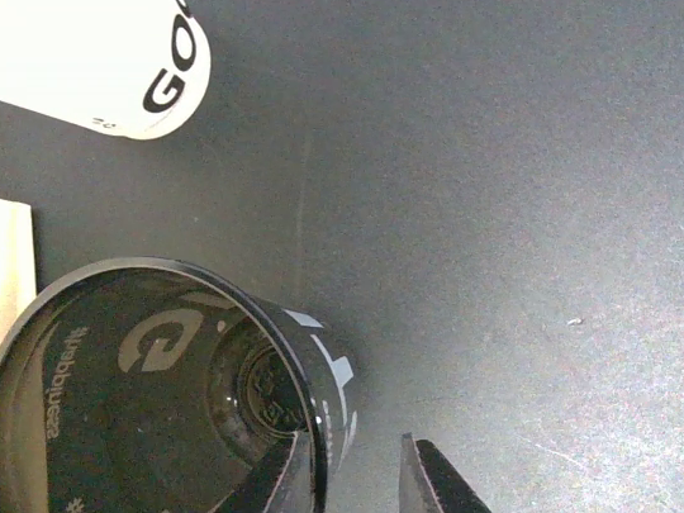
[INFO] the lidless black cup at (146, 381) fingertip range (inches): 4
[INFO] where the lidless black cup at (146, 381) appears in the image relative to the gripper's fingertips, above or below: above
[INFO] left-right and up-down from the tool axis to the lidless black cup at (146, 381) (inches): left 3 / down 1
